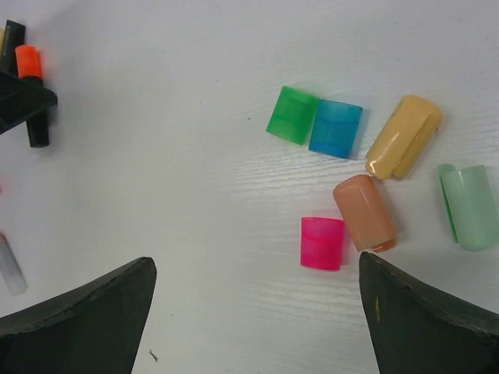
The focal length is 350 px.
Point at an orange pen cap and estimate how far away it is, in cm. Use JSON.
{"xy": [370, 227], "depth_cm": 19.0}
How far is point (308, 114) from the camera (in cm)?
21.3
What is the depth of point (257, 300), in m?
0.25
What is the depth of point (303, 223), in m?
0.22
